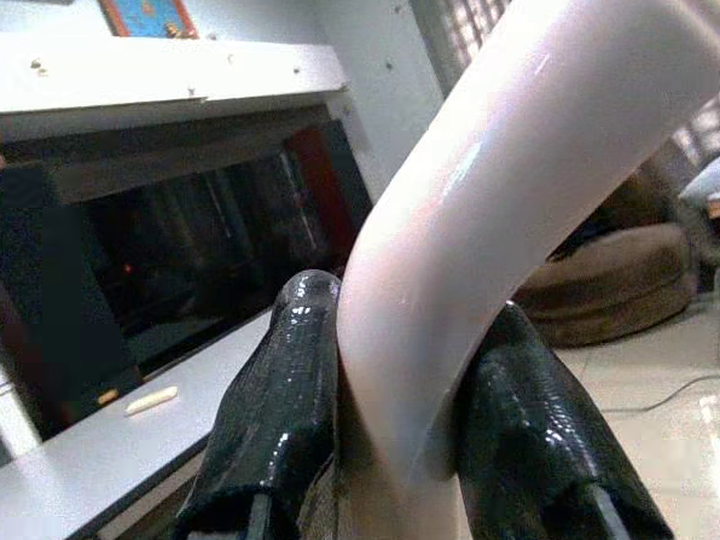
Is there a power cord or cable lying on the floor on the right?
Yes, a thin dark cable runs across the floor there.

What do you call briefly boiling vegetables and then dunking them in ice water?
Blanching

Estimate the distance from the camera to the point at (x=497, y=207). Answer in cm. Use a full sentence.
The camera is separated from the point at (x=497, y=207) by 6.0cm.

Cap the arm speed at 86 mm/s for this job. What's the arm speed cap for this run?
The arm speed is capped at 86 mm/s.

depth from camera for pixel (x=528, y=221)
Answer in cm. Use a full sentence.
The estimated depth of pixel (x=528, y=221) from the camera is 6.1cm.

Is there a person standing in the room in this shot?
No, nobody is visible in the room.

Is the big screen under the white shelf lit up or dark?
Dark, no picture showing

